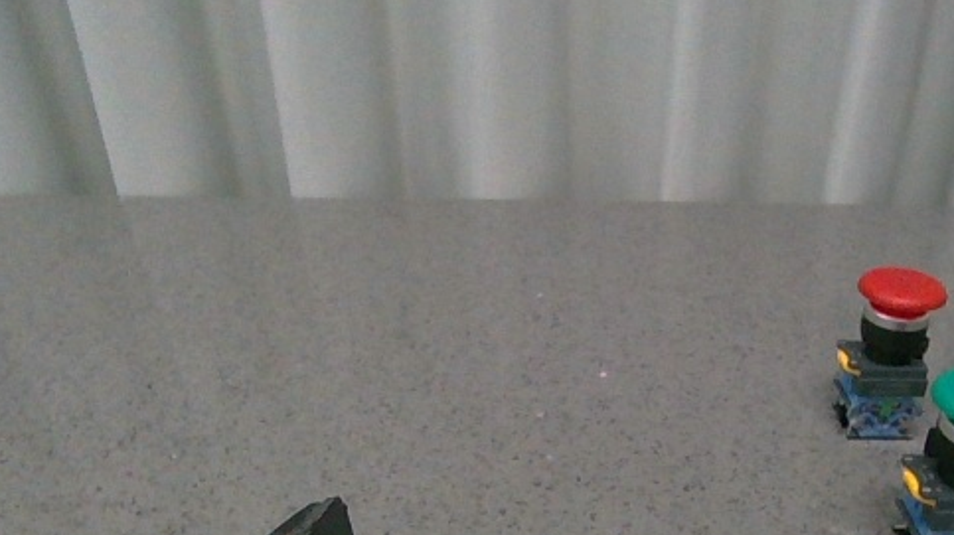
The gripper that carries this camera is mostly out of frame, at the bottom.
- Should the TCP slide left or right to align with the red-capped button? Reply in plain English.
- Right, judging by the image.
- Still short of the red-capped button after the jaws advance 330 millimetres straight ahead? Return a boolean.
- False
